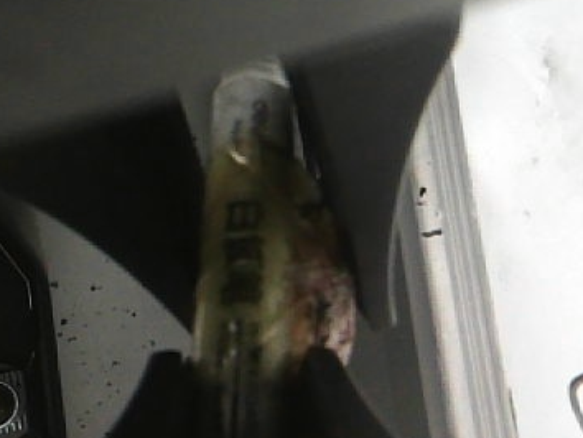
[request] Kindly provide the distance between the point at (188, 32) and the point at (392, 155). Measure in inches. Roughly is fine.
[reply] 2
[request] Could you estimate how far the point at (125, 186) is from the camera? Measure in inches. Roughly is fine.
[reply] 4
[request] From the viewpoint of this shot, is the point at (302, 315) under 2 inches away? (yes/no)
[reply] no
